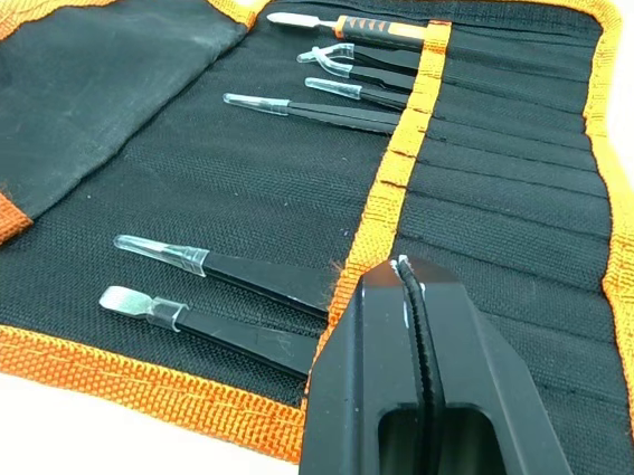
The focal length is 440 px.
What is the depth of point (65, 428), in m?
0.092
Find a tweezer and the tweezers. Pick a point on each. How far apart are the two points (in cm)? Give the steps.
Tweezer: pixel (362, 120), depth ≈ 16.2 cm
Tweezers: pixel (295, 287), depth ≈ 10.9 cm
Offset across the image ≈ 5.9 cm
Depth offset = 16.2 - 10.9 = 5.3 cm
Distance = √(offset across the image² + depth offset²) = √(5.9² + 5.3²) = 7.9 cm
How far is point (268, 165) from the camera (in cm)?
14.2
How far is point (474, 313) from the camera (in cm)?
7.1
